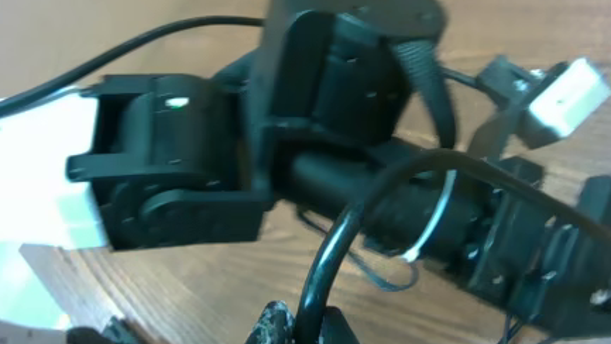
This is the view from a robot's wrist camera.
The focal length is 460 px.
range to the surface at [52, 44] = 88.1 cm.
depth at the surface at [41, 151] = 18.9 cm.
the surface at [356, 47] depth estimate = 16.7 cm.
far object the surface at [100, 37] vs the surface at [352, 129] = The surface at [100, 37].
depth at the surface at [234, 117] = 22.8 cm.
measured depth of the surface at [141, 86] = 21.8 cm.
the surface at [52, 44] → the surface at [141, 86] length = 80.6 cm.
